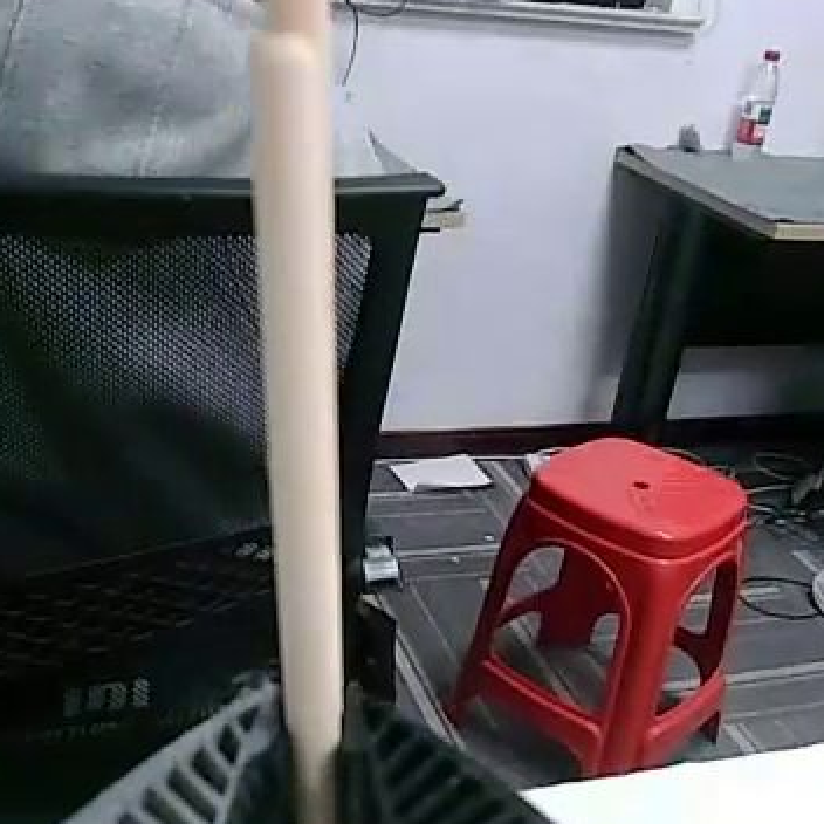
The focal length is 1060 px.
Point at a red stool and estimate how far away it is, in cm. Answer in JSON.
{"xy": [621, 506], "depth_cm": 142.0}
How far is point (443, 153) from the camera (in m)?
2.148
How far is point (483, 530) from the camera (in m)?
2.152
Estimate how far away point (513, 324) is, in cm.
240.4
